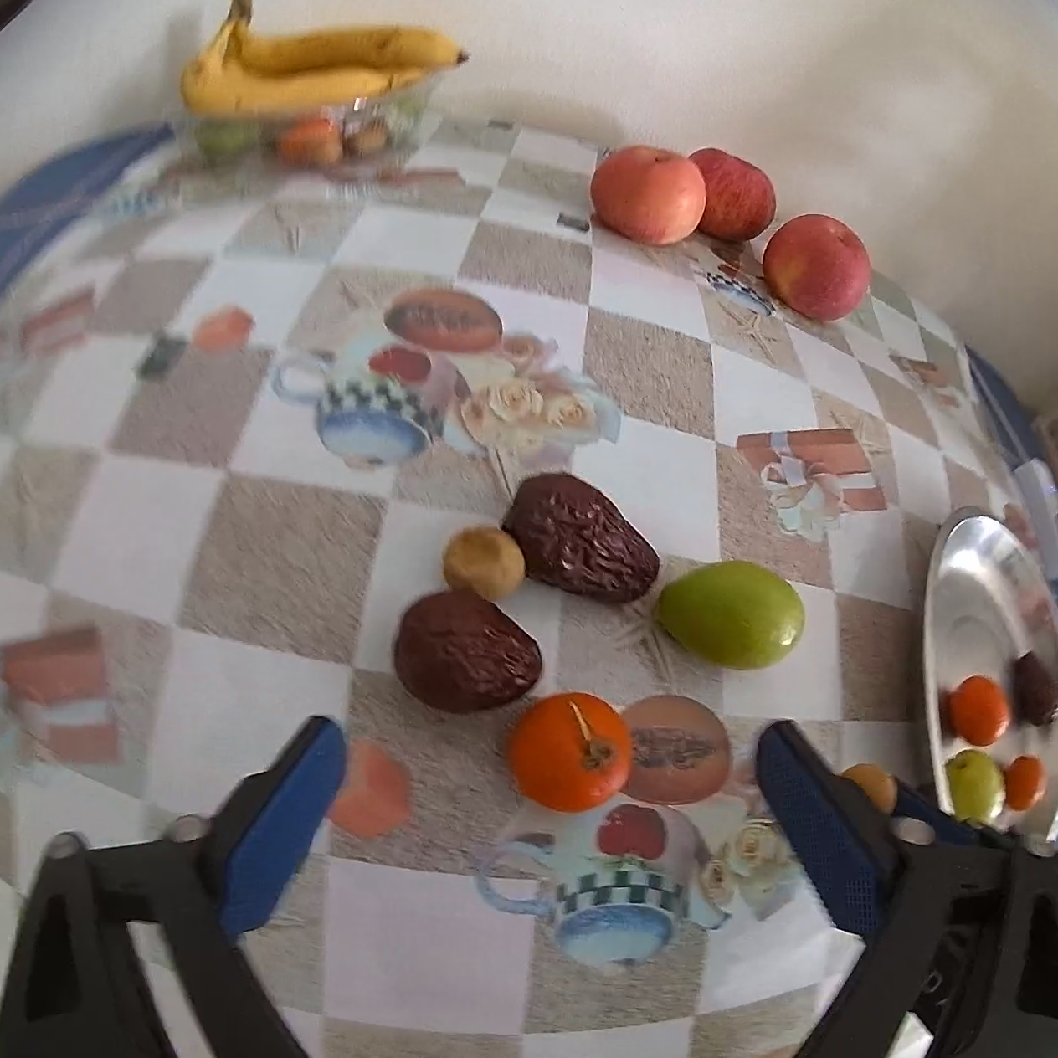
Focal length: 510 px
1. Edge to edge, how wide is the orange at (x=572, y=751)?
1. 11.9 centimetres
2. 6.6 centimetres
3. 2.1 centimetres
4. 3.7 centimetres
4
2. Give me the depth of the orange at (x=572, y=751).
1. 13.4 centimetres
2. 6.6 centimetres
1
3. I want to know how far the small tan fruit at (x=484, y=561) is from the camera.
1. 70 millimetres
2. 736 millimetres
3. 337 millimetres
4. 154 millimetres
4
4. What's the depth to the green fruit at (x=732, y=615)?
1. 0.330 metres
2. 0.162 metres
2
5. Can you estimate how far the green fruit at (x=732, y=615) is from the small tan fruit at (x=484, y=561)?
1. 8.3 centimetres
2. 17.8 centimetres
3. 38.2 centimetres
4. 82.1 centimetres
1
